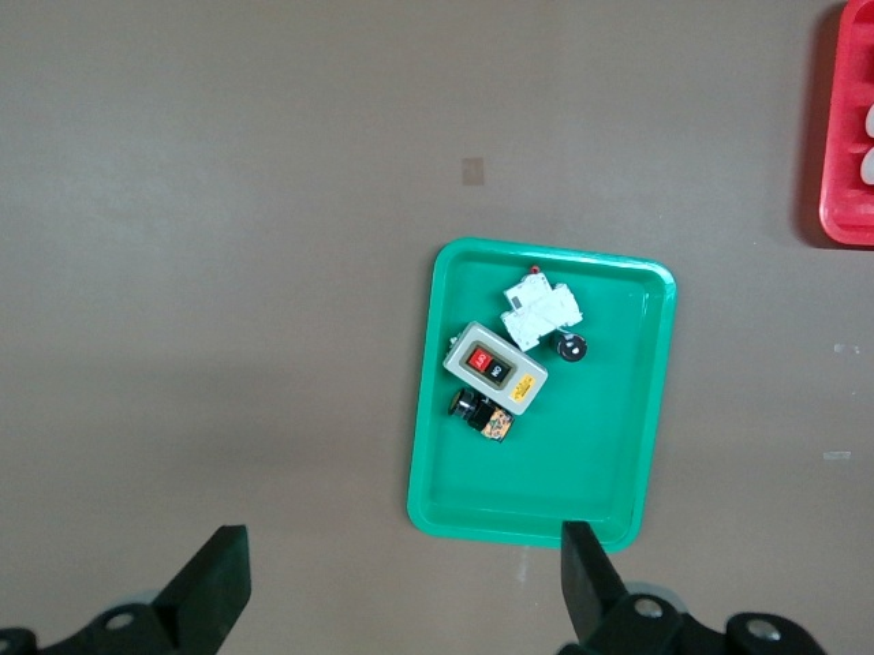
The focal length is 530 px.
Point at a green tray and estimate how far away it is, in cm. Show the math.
Location: (575, 457)
Opposite edges: (522, 543), (559, 249)
Apparent size = √((559 - 522)² + (543 - 249)²) = 296 px
True size ≈ 32.8 cm
Distance = focal length · true size / apparent size = 530 · 32.8 / 296 = 58.7 cm
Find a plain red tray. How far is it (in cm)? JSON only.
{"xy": [848, 198], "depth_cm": 58.5}
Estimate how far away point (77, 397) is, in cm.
59.2
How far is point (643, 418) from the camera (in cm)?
58.3
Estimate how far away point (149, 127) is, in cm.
56.3
